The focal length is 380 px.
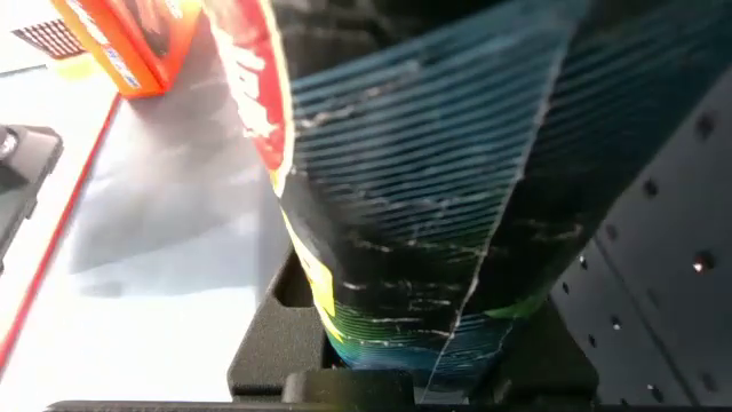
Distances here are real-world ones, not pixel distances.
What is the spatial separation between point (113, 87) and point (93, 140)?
6.8 centimetres

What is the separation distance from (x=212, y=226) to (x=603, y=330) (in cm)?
22.6

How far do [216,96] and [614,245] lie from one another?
0.31 metres

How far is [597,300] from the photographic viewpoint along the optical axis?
0.16 meters

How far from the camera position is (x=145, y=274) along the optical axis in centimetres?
23.2

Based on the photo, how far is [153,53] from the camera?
0.32 m

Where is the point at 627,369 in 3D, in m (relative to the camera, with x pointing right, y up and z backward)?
(0.105, -0.065, -0.147)

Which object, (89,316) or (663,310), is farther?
(89,316)

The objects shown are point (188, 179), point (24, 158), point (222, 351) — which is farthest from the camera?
point (24, 158)

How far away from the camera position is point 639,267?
133 millimetres

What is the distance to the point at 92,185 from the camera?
0.28 meters

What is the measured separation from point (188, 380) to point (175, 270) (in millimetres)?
68

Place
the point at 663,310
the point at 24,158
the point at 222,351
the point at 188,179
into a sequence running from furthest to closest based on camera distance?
the point at 24,158
the point at 188,179
the point at 222,351
the point at 663,310

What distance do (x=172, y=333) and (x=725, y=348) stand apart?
23.7cm

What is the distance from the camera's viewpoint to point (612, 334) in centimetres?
15.3

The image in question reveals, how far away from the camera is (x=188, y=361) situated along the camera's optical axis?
0.20 meters

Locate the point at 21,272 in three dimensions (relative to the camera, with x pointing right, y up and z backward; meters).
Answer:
(-0.223, -0.044, -0.241)

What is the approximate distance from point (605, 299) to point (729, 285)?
0.06 meters

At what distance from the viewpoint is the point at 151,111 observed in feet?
1.06

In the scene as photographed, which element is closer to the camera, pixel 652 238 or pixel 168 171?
pixel 652 238

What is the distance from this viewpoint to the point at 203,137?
0.30 metres

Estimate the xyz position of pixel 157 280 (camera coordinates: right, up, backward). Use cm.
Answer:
(-12.7, -4.7, -22.9)

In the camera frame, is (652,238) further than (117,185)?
No
